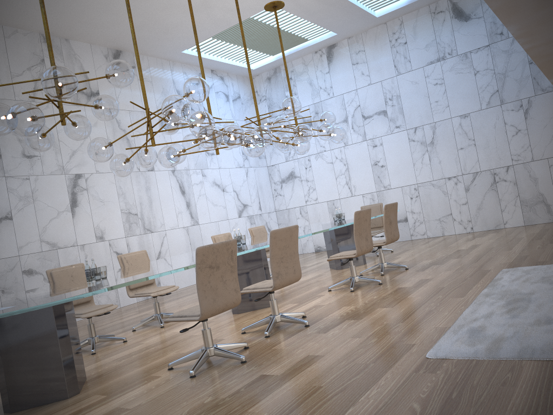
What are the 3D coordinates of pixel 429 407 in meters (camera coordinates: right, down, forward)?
(0.79, 1.03, 2.48)

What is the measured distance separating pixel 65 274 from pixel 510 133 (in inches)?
338

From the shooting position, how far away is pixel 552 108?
9.23 meters

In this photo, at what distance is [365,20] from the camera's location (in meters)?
10.6

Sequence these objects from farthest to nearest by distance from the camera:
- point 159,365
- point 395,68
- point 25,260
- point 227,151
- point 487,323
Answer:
point 227,151 > point 395,68 > point 25,260 > point 159,365 > point 487,323

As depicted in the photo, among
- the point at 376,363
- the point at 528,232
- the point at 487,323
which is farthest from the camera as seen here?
the point at 528,232

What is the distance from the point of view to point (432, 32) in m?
10.4

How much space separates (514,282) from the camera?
188 inches

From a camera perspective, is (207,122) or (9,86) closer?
(207,122)

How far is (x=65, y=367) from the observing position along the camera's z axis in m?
3.81

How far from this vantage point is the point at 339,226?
6419 mm

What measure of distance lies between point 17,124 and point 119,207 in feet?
17.7

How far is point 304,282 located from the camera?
300 inches

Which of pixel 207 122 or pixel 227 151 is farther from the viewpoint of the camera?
pixel 227 151

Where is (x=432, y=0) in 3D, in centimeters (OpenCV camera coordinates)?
(331, -438, 1014)

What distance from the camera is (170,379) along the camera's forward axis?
3.81 metres

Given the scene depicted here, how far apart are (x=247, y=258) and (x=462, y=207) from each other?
617cm

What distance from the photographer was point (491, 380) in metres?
2.67

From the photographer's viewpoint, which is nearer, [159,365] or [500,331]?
[500,331]

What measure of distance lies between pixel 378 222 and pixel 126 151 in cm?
521

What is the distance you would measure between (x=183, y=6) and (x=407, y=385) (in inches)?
297

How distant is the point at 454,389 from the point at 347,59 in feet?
32.9

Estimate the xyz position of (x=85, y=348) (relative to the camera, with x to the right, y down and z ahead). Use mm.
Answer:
(-2253, 1662, 5636)
